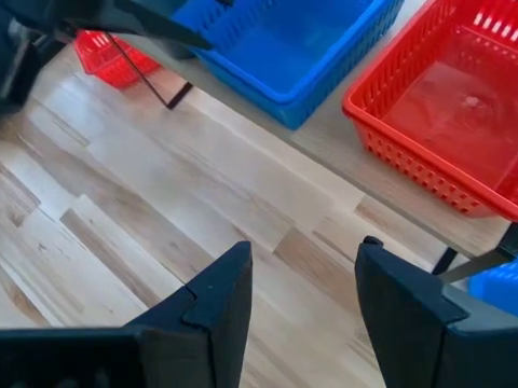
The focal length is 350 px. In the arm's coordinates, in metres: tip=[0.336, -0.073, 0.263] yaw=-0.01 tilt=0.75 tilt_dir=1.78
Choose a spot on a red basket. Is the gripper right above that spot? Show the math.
Red basket: pixel (482, 120)
Spot straight below the gripper: (335, 307)
Offset right in the picture ~ 0.110 m
Offset up in the picture ~ 0.112 m
Picture right, in the arm's axes = (cos(yaw), sin(yaw)) = (cos(-0.01), sin(-0.01)) = (1.000, -0.010)
Picture up, in the arm's axes = (-sin(yaw), cos(yaw)) = (0.010, 1.000)
Move = offset right * picture right + offset up * picture up = 0.110 * (1.000, -0.010) + 0.112 * (0.010, 1.000) = (0.111, 0.111) m
New position = tip + move = (0.336, -0.073) + (0.111, 0.111) = (0.447, 0.038) m
Distance to move = sqrt(0.111**2 + 0.111**2) = 0.157 m
Lined up (within 0.02 m)? 0.157 >= 0.02, so no
